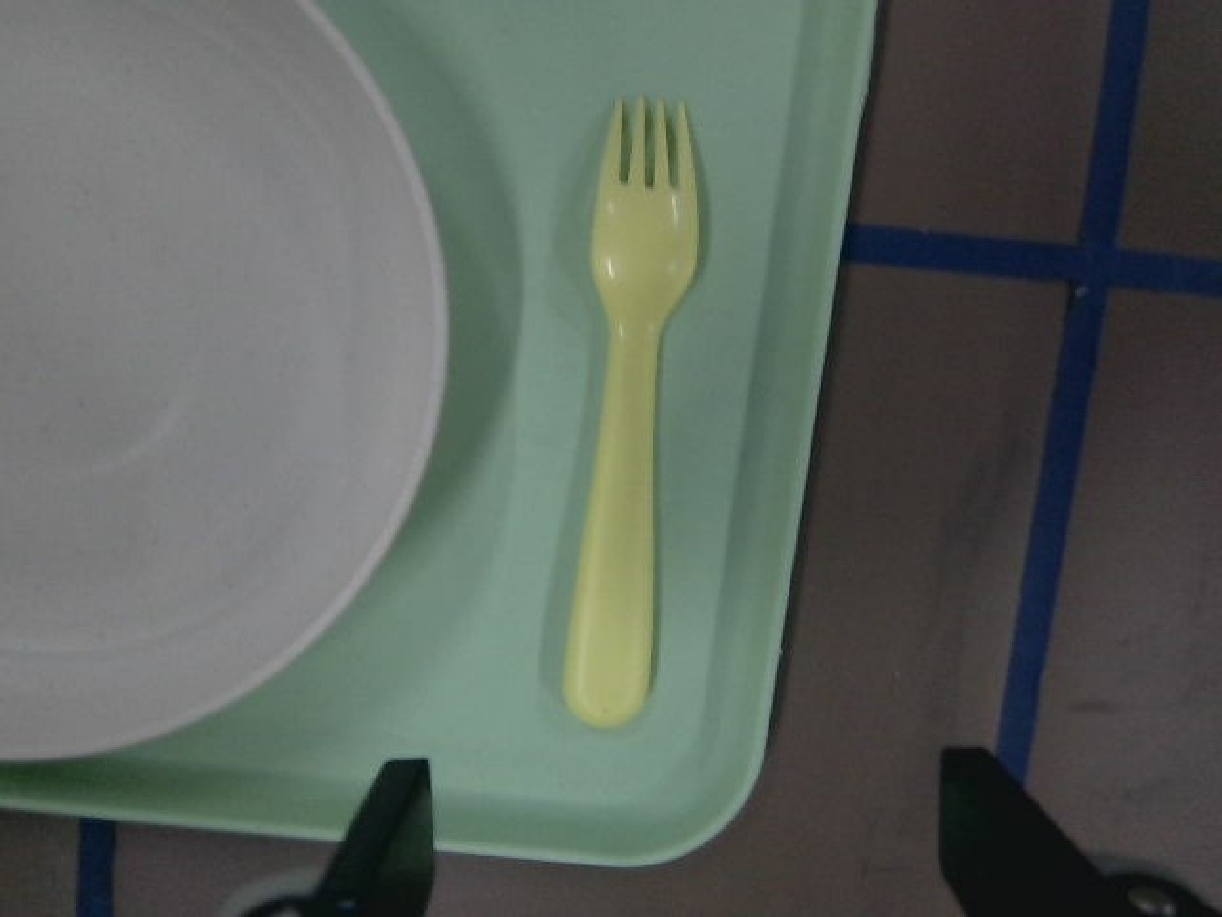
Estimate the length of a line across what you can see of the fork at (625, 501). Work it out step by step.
Actual size: about 15.7 cm
Endpoints: (610, 727), (654, 106)
Size in pixels = sqrt((654 - 610)^2 + (727 - 106)^2) = 623 px
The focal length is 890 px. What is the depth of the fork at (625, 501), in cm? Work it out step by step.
Distance = focal length * actual size / size in pixels = 890 * 15.7 / 623 = 22.4 cm
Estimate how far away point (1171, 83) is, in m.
0.22
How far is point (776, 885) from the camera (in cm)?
24.2
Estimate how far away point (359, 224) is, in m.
0.21
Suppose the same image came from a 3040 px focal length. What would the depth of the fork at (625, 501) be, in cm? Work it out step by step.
Distance = focal length * actual size / size in pixels = 3040 * 15.7 / 623 = 76.6 cm
